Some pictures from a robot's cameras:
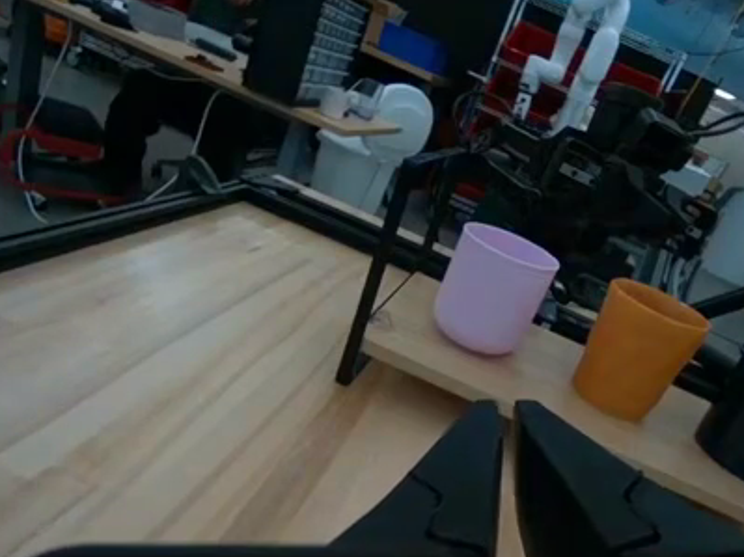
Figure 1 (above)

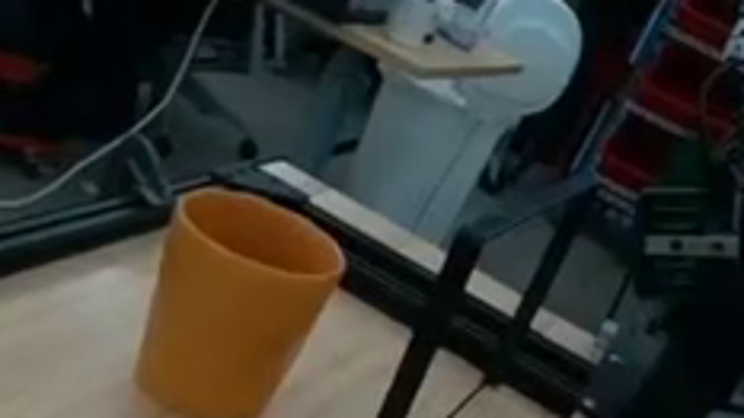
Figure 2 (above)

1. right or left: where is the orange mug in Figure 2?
Left
